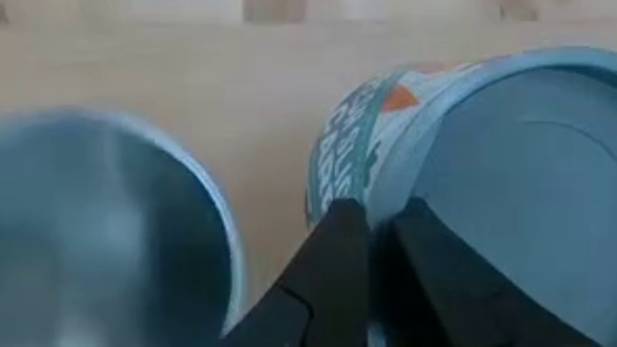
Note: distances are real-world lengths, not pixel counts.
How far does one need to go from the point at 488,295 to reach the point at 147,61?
175mm

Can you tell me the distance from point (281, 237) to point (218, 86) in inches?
2.14

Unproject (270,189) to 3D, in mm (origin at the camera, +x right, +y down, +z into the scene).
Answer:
(-13, 5, 229)

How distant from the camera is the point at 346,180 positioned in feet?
0.38

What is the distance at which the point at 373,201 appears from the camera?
102 mm

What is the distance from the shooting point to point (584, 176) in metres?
0.12

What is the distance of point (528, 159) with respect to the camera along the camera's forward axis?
0.12m

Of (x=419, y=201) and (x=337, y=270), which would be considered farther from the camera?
(x=419, y=201)

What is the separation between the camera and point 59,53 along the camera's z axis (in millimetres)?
220

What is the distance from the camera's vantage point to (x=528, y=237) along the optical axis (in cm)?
11.9

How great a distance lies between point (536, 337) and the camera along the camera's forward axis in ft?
0.21

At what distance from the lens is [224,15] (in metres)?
0.28

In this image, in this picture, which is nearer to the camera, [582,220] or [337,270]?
[337,270]

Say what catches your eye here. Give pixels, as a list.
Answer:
- silver-topped can [61,262]

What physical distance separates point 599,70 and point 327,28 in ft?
0.44

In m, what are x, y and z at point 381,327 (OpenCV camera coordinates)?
(0.009, 0.020, 0.090)

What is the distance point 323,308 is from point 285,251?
0.523 ft
